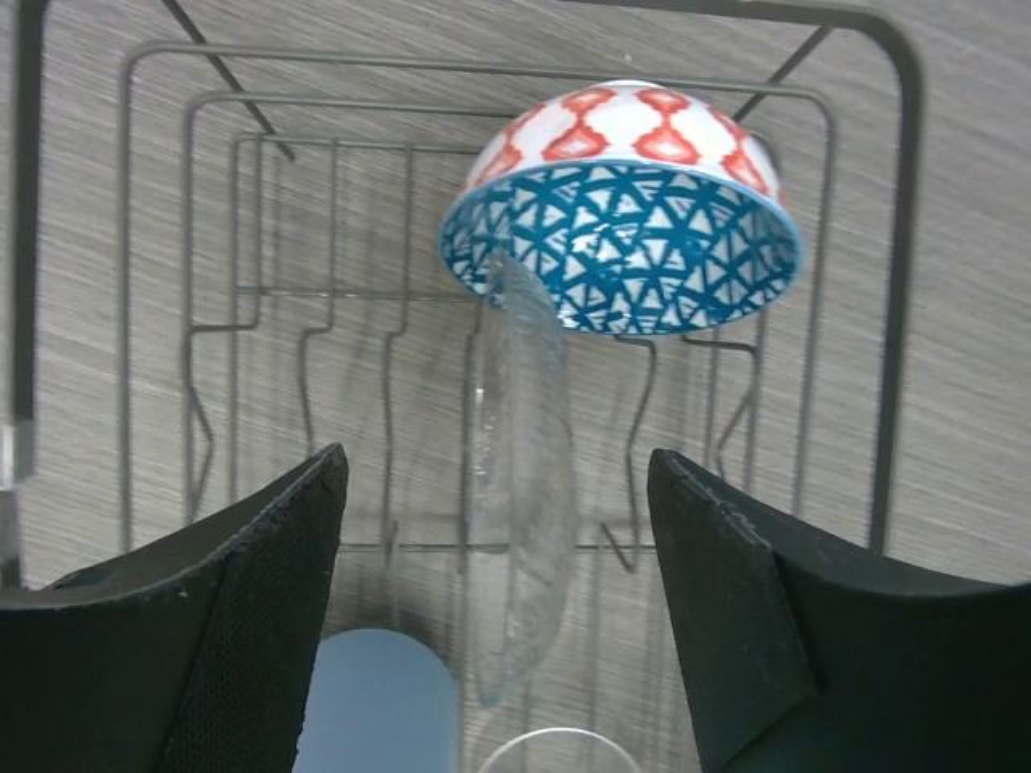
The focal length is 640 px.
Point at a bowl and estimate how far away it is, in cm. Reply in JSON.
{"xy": [621, 189], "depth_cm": 24.3}
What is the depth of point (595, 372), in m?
0.293
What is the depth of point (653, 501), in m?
0.147
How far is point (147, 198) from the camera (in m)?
0.273
